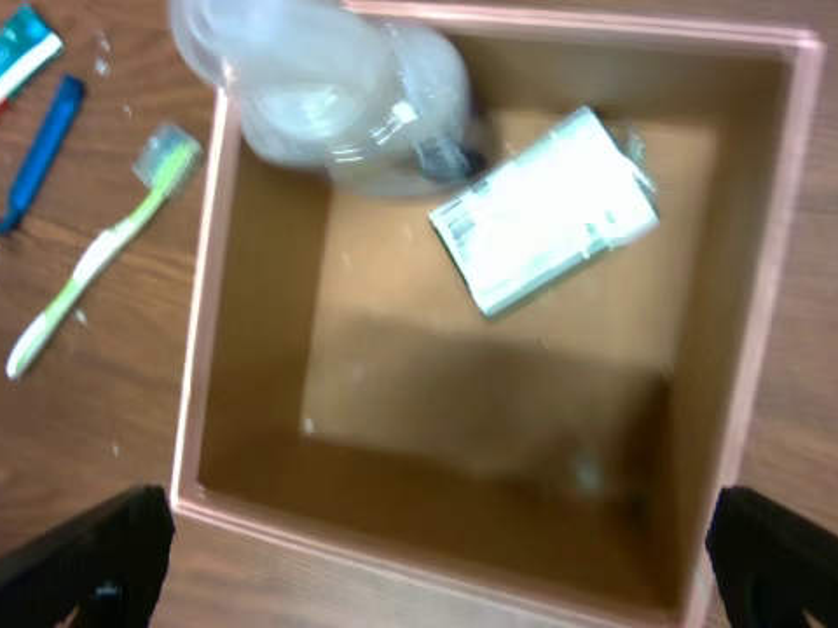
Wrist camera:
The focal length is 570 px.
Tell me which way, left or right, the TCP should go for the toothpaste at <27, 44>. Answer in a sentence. The toothpaste at <27, 44> is positioned to the gripper's left.
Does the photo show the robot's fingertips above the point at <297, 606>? Yes.
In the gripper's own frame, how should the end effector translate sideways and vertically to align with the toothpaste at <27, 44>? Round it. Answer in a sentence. Aligning the claw with the toothpaste at <27, 44> in gripper coordinates takes 0.24m left and 0.08m up.
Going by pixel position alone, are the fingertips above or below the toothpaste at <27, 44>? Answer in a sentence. In the camera image, the fingertips are below the toothpaste at <27, 44>.
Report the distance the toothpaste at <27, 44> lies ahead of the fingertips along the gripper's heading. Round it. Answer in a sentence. To be level with the toothpaste at <27, 44>, the gripper must still advance 0.29m.
